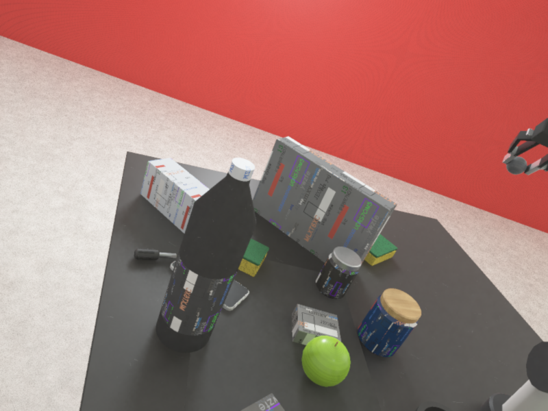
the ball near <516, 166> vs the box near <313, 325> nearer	The box.
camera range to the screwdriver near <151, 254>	77 centimetres.
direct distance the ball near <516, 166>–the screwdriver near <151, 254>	83 centimetres.
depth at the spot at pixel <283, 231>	102 centimetres.
